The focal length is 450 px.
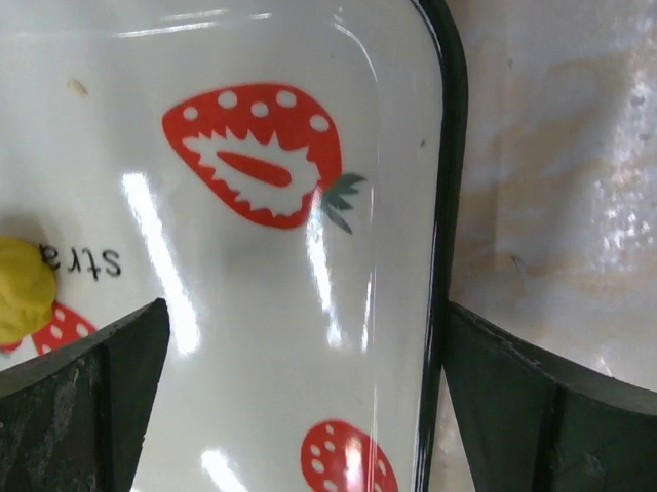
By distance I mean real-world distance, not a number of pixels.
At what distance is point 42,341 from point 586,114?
0.257 metres

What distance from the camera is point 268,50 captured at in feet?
0.420

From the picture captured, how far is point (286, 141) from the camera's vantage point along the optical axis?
0.452 feet

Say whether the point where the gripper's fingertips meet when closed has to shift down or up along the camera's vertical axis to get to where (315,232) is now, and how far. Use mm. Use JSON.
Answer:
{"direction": "up", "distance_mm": 26}

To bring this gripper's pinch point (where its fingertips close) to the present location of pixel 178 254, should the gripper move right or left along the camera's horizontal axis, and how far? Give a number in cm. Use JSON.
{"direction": "left", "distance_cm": 5.1}

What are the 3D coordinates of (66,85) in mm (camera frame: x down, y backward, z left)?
(-57, -154, 94)

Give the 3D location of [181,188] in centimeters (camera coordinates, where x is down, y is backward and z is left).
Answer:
(-2.1, -15.9, 5.3)

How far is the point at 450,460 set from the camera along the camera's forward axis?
0.186 meters

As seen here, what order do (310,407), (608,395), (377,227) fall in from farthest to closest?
(310,407)
(377,227)
(608,395)

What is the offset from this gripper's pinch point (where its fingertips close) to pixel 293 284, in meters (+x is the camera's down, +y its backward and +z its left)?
(-0.007, -0.014, 0.004)

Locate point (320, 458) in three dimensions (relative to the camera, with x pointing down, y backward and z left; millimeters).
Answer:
(101, -208, 4)

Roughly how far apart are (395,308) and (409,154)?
0.180 ft

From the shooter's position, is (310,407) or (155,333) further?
(310,407)

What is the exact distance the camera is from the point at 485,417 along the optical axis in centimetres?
11.0

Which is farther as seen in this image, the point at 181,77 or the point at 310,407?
the point at 310,407

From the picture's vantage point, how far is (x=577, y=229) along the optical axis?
0.125m

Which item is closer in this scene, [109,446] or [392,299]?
[109,446]

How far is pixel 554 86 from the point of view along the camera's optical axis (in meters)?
0.110

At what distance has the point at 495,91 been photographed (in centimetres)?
11.5

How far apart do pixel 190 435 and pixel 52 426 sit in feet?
0.578

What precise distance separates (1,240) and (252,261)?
0.107 m

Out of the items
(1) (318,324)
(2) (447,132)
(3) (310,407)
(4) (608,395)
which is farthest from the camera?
(3) (310,407)

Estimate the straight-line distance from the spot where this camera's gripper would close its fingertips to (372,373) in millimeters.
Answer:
45

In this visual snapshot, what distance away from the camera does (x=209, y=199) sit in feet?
0.516

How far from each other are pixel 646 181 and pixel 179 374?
0.656 feet

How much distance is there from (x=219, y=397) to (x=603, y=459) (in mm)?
178

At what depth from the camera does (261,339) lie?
182 millimetres
